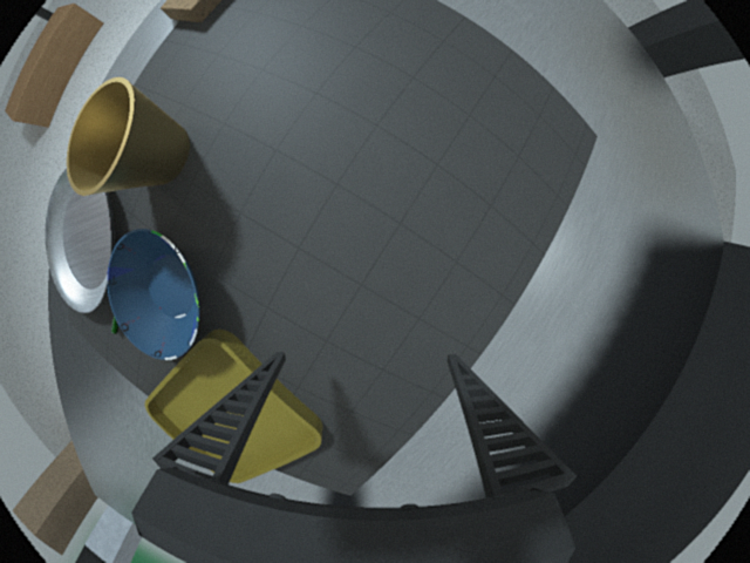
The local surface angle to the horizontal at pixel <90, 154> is 82°.
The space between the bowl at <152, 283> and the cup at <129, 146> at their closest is 0.030 meters.
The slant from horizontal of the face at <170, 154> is 82°.
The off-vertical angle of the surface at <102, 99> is 8°.
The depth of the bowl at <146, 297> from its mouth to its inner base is 0.032 meters.
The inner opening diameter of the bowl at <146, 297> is 0.096 meters.
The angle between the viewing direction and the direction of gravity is 14°.
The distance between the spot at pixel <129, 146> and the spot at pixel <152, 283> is 0.127 meters.
